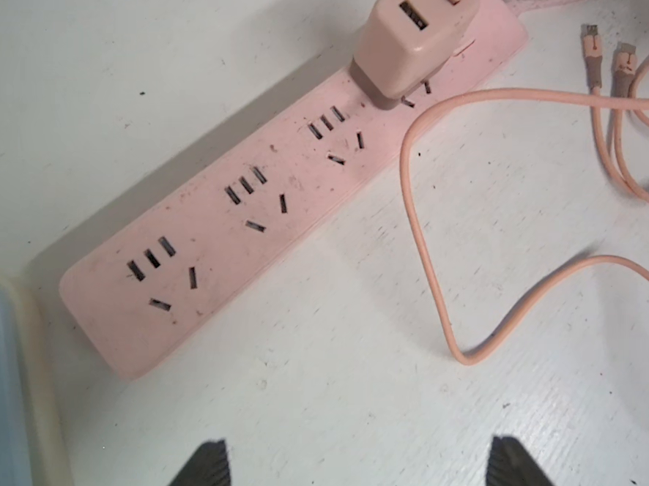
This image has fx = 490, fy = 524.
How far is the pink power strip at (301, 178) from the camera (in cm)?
18.9
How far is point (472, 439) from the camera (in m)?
0.21
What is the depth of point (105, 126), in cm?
21.4
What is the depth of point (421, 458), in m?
0.21
